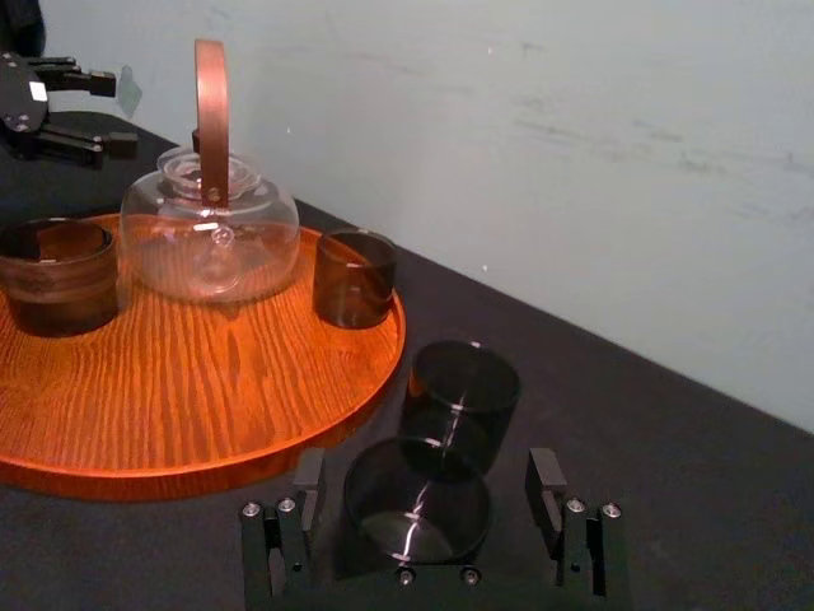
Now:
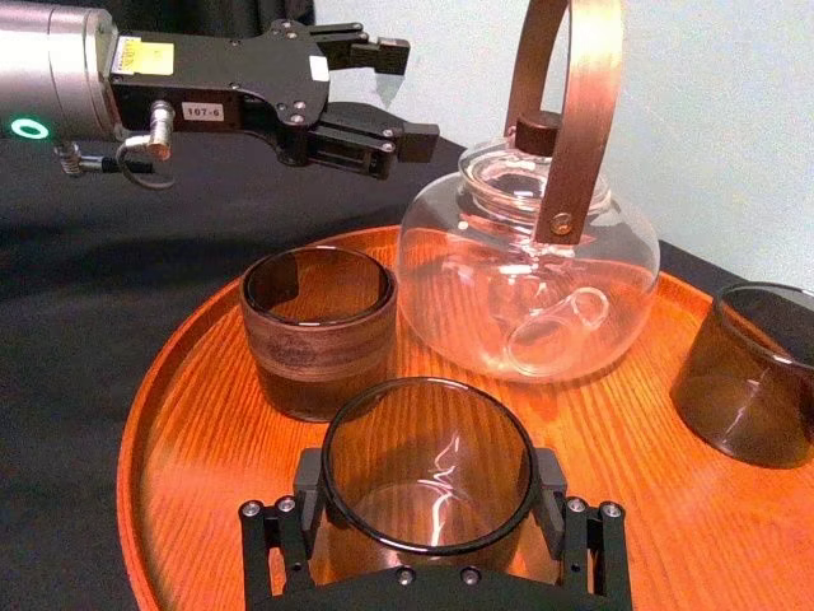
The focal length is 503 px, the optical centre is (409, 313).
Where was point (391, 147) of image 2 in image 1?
[99, 148]
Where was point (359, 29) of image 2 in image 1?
[72, 63]
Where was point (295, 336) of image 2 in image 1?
[36, 270]
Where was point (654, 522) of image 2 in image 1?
[288, 359]
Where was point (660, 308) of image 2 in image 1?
hidden
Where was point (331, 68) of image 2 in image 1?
[50, 90]
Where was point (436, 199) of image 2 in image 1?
[145, 187]
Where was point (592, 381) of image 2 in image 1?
[265, 299]
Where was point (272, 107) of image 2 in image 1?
out of view
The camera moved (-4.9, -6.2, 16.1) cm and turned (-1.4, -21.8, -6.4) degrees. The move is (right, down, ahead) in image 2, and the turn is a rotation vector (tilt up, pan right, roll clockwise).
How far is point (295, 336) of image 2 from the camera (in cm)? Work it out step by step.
Same point in image 1: (36, 270)
Lens distortion: small
With the camera's turn undone = (36, 270) rotated by (1.4, 21.8, 6.4) degrees = (282, 241)
Parallax in y = 241 - 336 = -95 px
Pixels from centre = 241 - 313 = -72 px
Depth = (focal length * move down - pixels from centre * move ahead) / parallax = (503 * (-6.2) - (-72) * 16.1) / (-95) = (-3118.6 - (-1159.2)) / (-95) = -1959.4 / (-95) = 20.6 cm
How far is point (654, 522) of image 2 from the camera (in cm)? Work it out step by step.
Same point in image 1: (288, 359)
Lens distortion: small
With the camera's turn undone = (288, 359) rotated by (1.4, 21.8, 6.4) degrees = (478, 343)
Parallax in y = 343 - 522 = -179 px
Pixels from centre = 343 - 313 = 30 px
Depth = (focal length * move down - pixels from centre * move ahead) / parallax = (503 * (-6.2) - 30 * 16.1) / (-179) = (-3118.6 - 483) / (-179) = -3601.6 / (-179) = 20.1 cm
